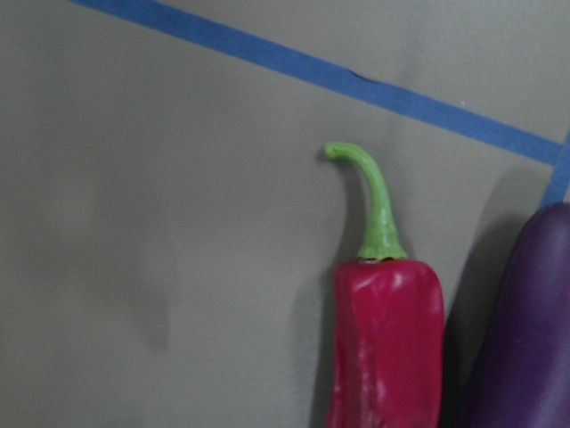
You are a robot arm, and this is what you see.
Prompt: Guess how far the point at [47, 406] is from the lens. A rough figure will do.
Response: 19 cm

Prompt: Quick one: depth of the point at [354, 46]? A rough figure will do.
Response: 17 cm

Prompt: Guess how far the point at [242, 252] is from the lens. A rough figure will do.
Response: 18 cm

